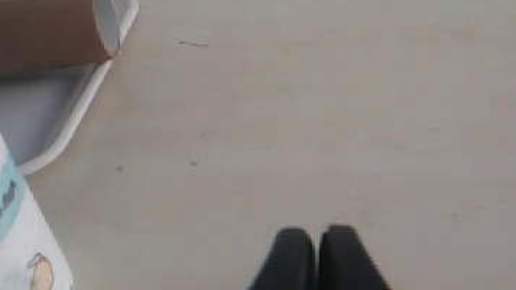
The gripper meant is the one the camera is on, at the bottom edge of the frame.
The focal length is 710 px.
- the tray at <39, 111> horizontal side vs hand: left
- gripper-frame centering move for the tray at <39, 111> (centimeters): left: 16.2, down: 8.8
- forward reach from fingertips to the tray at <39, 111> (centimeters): 28.9
